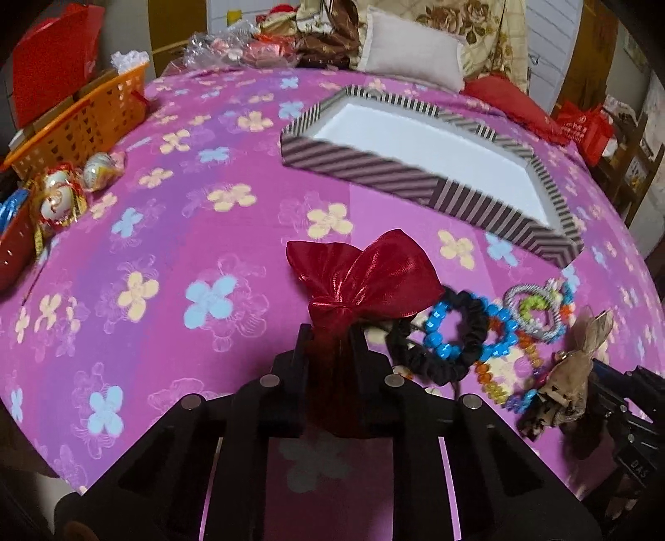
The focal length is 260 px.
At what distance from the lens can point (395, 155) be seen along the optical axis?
0.867 feet

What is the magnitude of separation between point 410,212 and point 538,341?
0.157 metres

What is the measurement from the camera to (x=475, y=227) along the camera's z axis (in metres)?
0.209

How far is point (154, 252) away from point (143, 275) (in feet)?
0.073

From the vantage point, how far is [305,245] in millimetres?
137

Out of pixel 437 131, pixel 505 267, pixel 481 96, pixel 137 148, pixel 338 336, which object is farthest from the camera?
pixel 481 96

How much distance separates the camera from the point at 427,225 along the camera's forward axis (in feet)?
0.667

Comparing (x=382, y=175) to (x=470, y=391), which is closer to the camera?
(x=470, y=391)

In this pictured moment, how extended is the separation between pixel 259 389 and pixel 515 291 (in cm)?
19.6

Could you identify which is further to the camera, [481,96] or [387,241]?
[481,96]

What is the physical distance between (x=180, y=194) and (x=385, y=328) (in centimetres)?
21.4

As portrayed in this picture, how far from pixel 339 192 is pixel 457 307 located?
0.137m

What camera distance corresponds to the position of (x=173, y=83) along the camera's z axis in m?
0.433

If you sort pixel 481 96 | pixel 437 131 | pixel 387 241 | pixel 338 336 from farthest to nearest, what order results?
pixel 481 96 > pixel 437 131 > pixel 387 241 > pixel 338 336

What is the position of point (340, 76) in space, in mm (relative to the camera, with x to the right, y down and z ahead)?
(28, -474, 489)

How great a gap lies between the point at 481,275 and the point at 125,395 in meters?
0.267

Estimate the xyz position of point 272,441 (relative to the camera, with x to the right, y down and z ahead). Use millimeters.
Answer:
(-29, 86, 108)

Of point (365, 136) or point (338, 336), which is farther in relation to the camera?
point (365, 136)

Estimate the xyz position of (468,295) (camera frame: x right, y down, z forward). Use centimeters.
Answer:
(9.0, 1.5, 14.7)

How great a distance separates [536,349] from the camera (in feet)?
0.464

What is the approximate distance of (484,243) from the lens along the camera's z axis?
19.9 cm

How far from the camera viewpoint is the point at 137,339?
5.07 inches

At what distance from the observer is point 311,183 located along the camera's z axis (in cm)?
22.2
